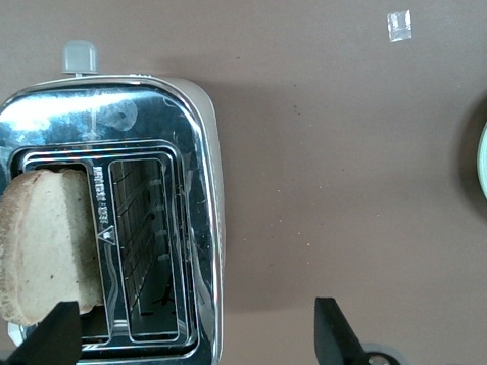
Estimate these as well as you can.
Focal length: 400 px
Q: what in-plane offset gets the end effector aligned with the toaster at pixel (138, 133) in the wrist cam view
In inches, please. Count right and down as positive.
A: -1.8, -2.8
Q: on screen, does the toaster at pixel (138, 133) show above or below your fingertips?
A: Above
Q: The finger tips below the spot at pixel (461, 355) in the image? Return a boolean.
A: False
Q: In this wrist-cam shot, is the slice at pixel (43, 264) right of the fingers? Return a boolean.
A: False
